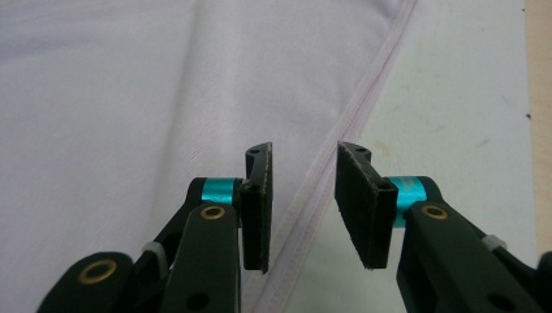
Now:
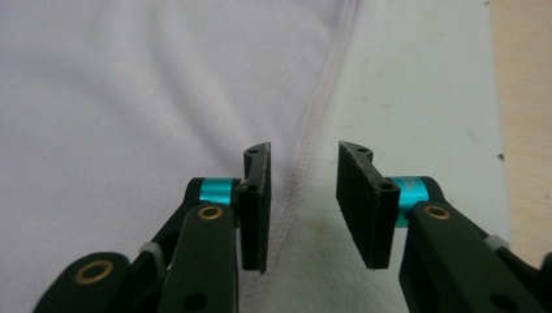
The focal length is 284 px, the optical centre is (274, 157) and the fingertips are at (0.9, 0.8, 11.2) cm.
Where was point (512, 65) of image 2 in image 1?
[543, 61]
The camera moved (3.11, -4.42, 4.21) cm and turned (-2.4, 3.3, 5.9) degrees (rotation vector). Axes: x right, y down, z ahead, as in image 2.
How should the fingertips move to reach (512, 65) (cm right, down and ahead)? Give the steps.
Match in image 1: (543, 61)
Lens distortion: small
Without the rotation = (543, 61) rotated by (2.4, -3.3, -5.9) degrees = (506, 27)
Parallax in y = 27 - 65 = -38 px
Pixels from centre = 27 - 157 = -130 px
Depth = (focal length × move down - pixels from centre × move ahead) / parallax = (284 × (-4.42) - (-130) × 4.21) / (-38) = (-1255.28 - (-547.3)) / (-38) = -707.98 / (-38) = 18.6 cm
Right of the camera = (x - centre x) × depth / focal length = (512 - 274) × 18.6 / 284 = 15.6 cm
Down from the camera = (y - centre y) × depth / focal length = (65 - 157) × 18.6 / 284 = -6.0 cm
From the fingertips = (right, down, depth) - fingertips = (15.6, -6.0, 18.6) - (0.9, 0.8, 11.2) = (14.7, -6.8, 7.4) cm
Is that point where the fingertips would close? no
